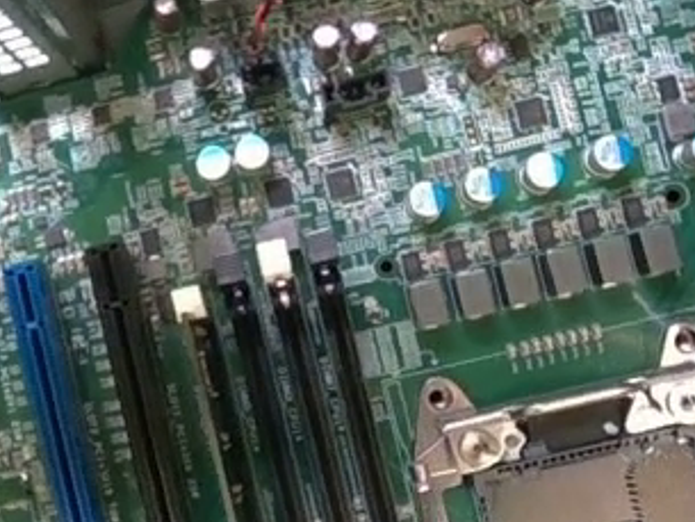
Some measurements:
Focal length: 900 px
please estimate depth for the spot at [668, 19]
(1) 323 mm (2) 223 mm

(2)

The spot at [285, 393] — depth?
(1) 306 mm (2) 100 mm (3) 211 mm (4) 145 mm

(3)

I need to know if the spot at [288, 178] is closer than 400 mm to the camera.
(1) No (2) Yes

(2)

